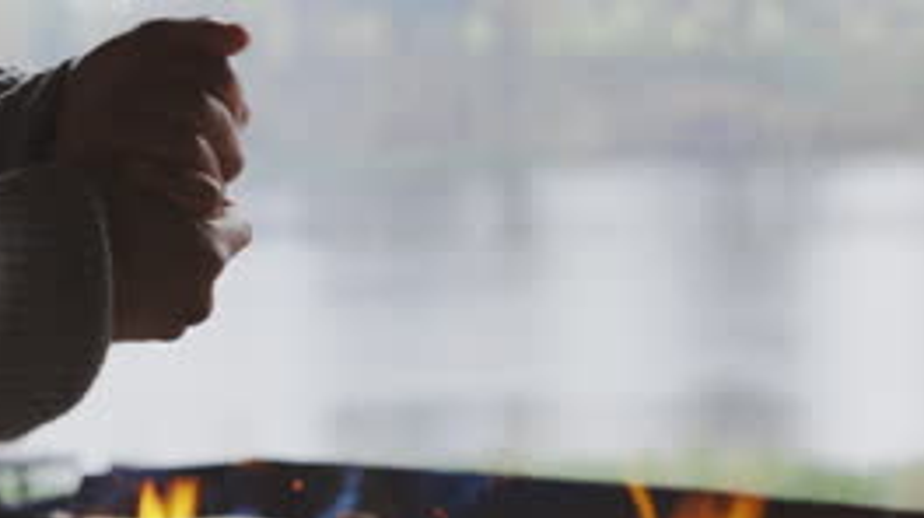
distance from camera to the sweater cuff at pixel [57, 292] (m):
1.25
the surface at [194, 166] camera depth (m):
1.33
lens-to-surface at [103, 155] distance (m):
1.32
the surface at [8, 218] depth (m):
1.25
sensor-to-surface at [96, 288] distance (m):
1.26
